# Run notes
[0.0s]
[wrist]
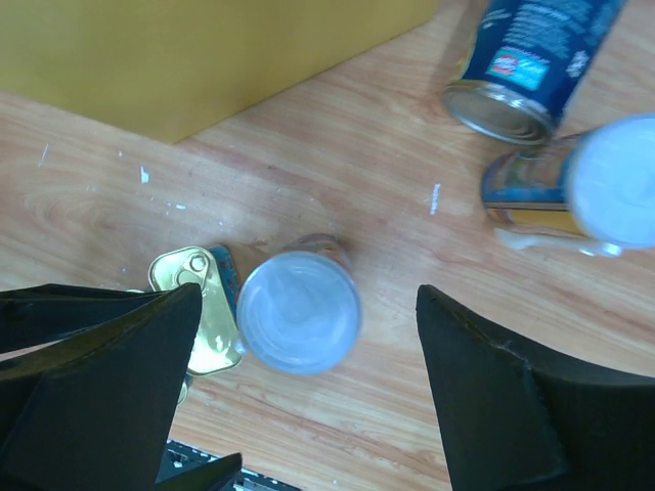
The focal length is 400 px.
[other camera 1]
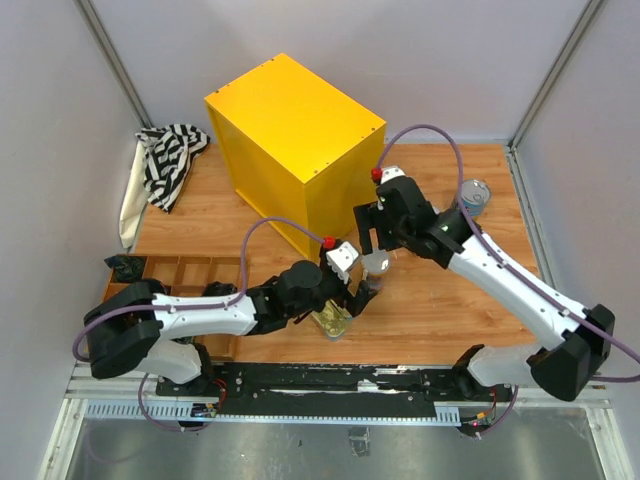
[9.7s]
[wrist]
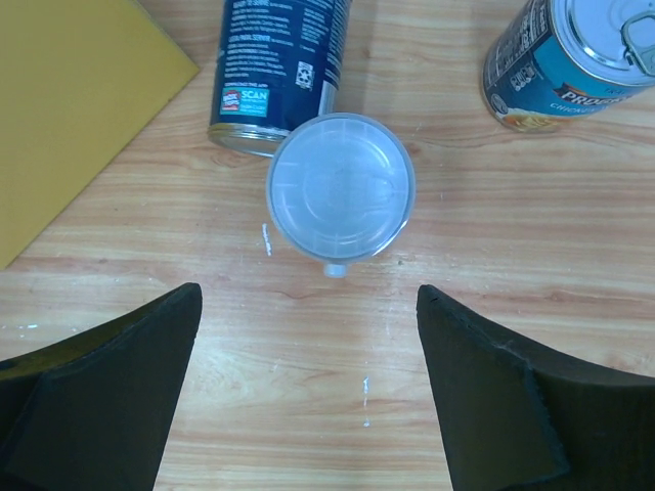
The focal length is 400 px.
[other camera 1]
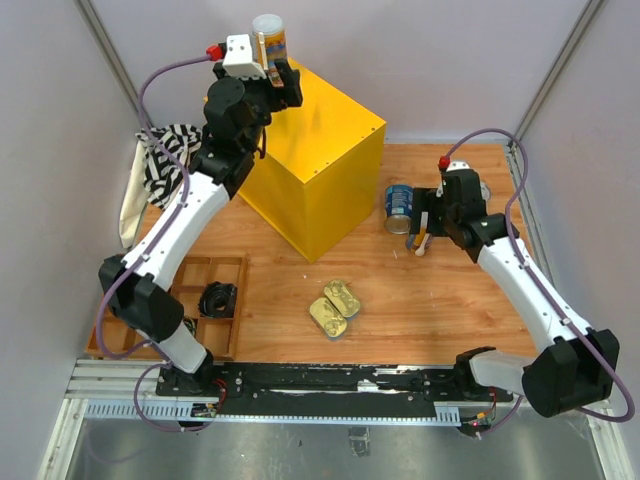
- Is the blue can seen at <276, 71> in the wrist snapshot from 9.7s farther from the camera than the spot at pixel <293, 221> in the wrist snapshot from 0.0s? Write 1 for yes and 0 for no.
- 0
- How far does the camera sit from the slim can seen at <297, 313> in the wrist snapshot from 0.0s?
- 20.7 centimeters
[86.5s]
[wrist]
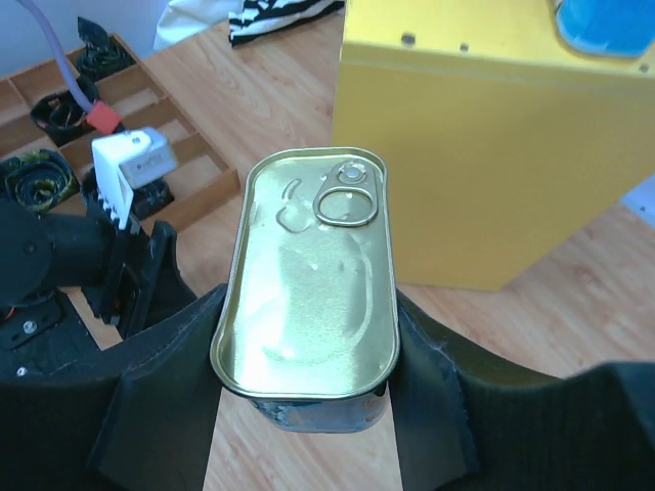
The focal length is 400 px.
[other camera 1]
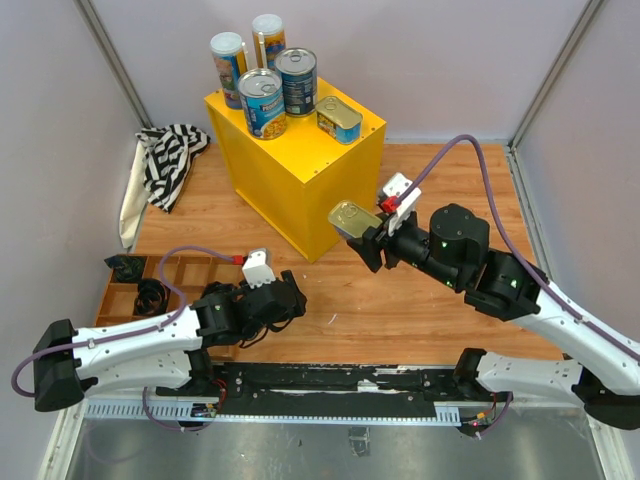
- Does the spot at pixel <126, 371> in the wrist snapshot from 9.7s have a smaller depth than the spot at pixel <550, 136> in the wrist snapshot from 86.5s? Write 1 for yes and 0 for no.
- 1
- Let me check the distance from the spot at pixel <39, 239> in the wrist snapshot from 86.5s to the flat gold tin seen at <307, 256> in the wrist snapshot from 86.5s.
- 17.2 centimeters
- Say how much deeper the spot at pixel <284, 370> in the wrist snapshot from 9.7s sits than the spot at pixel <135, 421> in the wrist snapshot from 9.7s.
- 22.7 centimeters
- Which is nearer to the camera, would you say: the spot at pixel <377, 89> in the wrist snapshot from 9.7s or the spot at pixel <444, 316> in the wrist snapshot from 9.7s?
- the spot at pixel <444, 316> in the wrist snapshot from 9.7s
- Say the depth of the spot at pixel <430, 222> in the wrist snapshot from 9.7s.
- 31.3 centimeters
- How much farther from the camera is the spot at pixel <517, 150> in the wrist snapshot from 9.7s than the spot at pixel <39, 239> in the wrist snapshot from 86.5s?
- 9.1 centimeters
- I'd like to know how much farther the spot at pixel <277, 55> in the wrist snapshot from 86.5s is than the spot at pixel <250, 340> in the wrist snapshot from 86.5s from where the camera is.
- 58.5 centimeters
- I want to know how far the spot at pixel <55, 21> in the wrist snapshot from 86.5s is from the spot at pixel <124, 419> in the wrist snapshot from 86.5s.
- 74.7 centimeters
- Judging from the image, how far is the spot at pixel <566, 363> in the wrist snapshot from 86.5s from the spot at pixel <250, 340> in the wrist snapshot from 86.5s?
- 51.6 centimeters
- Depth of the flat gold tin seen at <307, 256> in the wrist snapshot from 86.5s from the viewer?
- 13.0 centimeters
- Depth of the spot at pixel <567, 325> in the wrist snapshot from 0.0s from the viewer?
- 34.3 centimeters
